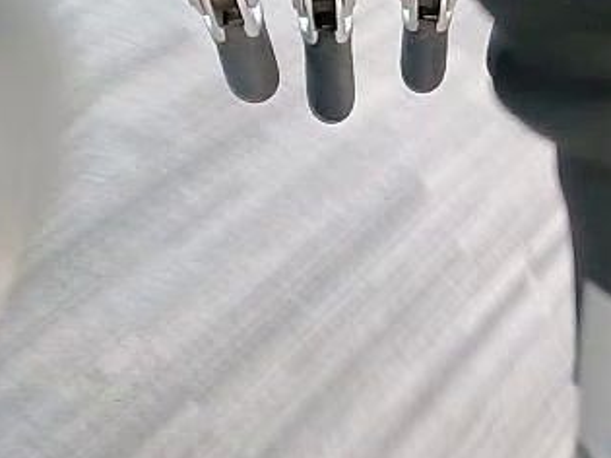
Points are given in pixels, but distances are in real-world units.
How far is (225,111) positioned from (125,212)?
0.139 m

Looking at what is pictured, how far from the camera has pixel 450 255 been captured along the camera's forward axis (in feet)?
2.423

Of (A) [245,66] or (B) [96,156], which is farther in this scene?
(B) [96,156]

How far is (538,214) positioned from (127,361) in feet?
1.860

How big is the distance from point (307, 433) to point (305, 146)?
31.2cm

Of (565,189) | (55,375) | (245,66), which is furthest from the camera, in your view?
(55,375)

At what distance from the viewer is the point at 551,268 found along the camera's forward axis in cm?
82.5

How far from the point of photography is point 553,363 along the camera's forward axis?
32.91 inches

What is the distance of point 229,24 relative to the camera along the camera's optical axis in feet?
0.480

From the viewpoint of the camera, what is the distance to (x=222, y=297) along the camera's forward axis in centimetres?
60.7

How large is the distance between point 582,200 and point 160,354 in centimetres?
55.6

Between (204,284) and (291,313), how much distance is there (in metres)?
0.102

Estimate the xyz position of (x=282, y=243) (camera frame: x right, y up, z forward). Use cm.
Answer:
(-2.3, -1.4, 63.3)

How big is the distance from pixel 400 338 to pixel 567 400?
33.3 centimetres

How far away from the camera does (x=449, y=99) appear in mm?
726

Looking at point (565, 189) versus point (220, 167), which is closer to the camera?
point (565, 189)

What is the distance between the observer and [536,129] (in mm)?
67

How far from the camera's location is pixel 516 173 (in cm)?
78.5

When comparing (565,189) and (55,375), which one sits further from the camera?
(55,375)

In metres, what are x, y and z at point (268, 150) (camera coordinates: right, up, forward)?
(-0.038, 0.084, 0.621)

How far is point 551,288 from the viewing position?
2.711ft

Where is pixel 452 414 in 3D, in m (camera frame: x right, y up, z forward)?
(0.190, -0.236, 0.752)

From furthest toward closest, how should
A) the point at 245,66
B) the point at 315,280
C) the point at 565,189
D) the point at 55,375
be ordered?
1. the point at 315,280
2. the point at 55,375
3. the point at 245,66
4. the point at 565,189
